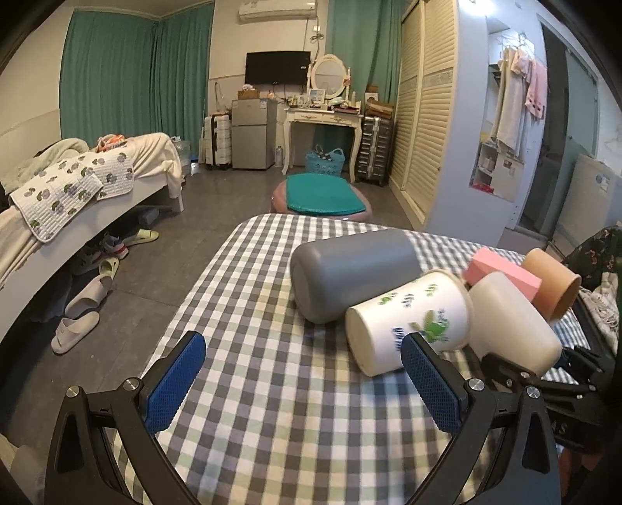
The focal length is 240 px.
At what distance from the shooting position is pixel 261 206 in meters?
1.67

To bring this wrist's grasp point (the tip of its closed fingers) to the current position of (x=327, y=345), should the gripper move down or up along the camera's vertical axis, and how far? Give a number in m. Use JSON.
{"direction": "down", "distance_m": 0.029}

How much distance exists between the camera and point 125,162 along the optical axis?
0.88 metres

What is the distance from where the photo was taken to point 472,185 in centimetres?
106.8

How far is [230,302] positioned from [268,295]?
0.04 metres

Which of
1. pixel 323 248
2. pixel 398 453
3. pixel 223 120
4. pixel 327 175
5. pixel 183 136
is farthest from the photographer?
pixel 183 136

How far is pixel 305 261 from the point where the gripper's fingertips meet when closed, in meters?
0.06

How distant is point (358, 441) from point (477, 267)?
0.23m

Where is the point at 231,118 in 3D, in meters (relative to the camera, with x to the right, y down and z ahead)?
(-0.762, -1.596, 2.141)

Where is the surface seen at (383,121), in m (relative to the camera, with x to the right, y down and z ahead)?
(0.767, -1.355, 1.851)

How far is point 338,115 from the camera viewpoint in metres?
1.91

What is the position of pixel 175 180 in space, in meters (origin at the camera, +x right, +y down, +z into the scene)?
(-0.800, -0.544, 1.302)

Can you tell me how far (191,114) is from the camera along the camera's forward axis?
2.42 metres

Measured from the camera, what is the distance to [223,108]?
2.33m

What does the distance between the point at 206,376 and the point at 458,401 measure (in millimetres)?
160

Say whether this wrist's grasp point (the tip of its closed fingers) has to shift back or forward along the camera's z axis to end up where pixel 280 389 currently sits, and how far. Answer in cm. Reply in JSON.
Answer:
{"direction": "forward", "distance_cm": 2.1}

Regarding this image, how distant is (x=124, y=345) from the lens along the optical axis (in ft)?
2.18

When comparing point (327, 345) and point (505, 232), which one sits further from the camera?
point (505, 232)

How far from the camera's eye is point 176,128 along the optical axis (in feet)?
8.37

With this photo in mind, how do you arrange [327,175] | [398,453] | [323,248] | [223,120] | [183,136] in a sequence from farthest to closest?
[183,136] → [223,120] → [327,175] → [323,248] → [398,453]

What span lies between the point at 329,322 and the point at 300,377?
0.172ft

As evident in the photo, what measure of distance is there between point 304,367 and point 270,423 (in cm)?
5.1

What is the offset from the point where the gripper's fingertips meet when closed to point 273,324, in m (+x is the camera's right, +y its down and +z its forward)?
(-0.024, 0.015, 0.070)

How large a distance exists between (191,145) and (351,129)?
202.2 centimetres

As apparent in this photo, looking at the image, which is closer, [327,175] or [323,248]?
[323,248]

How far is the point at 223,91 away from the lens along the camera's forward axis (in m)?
2.20
